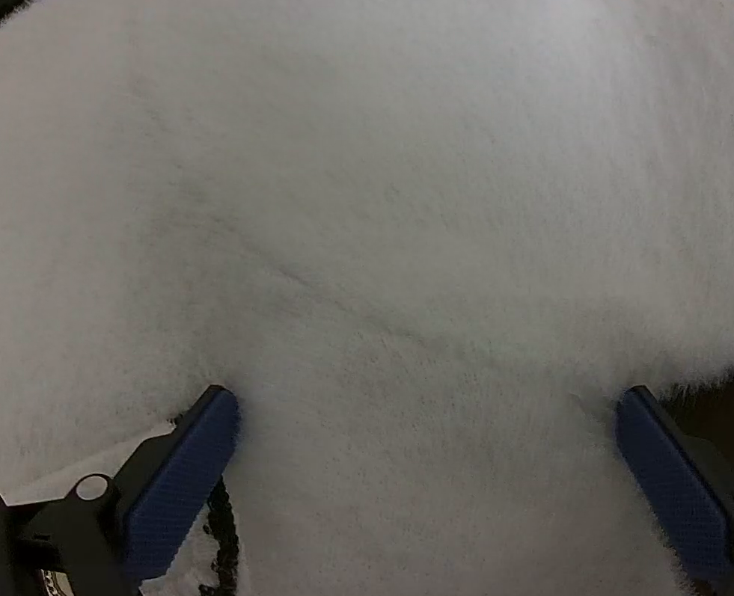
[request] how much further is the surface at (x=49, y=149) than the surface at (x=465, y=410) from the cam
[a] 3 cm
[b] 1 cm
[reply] a
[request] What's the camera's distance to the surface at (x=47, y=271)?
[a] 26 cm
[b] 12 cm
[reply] b
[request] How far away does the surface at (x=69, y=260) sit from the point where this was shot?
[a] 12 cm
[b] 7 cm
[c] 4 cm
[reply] a
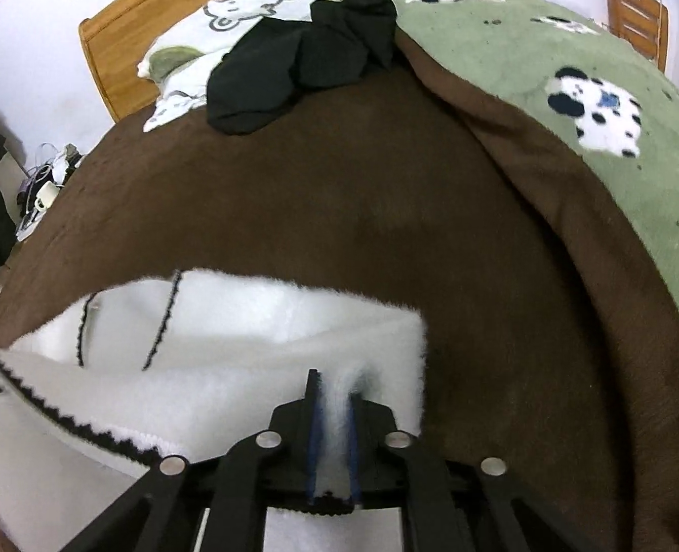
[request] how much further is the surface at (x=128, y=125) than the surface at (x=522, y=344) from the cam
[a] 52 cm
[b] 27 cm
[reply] a
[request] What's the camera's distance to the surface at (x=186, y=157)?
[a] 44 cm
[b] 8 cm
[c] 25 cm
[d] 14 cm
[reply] a
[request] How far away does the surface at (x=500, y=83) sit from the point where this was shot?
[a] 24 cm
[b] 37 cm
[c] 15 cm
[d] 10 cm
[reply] a
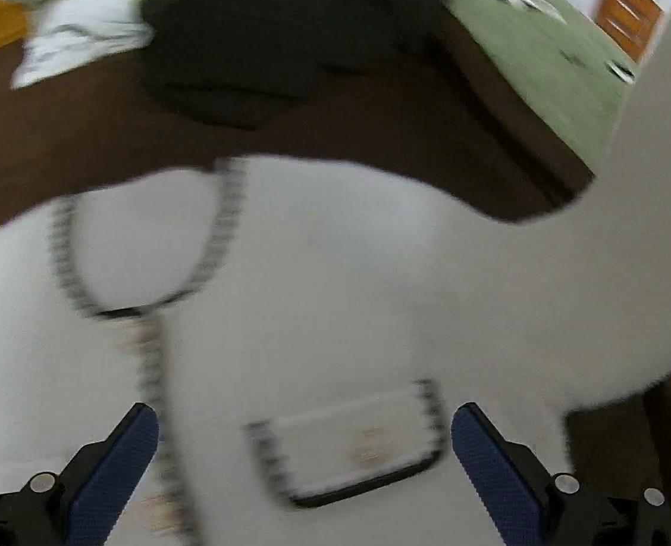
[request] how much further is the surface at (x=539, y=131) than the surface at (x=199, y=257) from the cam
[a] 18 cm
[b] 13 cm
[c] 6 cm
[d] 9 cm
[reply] d
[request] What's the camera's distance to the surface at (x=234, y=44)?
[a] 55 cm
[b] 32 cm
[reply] b
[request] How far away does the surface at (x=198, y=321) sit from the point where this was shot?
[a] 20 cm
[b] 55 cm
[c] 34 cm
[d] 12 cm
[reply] a
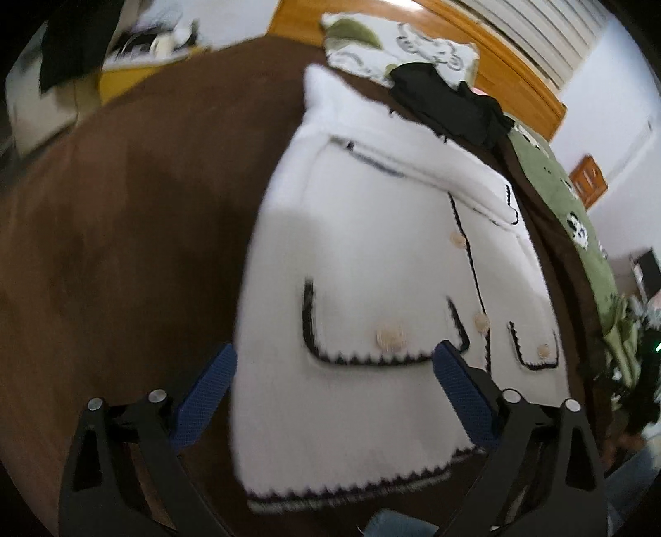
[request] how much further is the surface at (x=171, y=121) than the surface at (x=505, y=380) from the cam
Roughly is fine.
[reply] 3 cm
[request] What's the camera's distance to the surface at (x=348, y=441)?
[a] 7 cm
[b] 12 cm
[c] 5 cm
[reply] b
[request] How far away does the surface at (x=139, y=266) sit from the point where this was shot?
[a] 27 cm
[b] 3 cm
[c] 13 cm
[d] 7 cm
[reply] c
